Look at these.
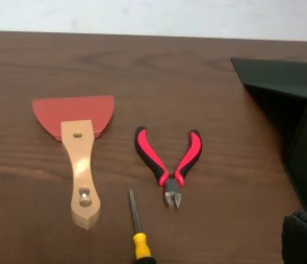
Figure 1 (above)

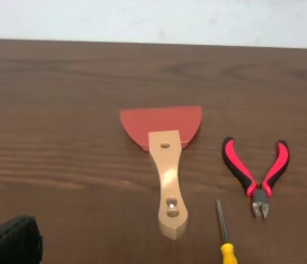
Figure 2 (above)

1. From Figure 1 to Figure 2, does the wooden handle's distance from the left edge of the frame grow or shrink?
Grow
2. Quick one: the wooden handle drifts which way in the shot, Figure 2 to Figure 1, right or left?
Left
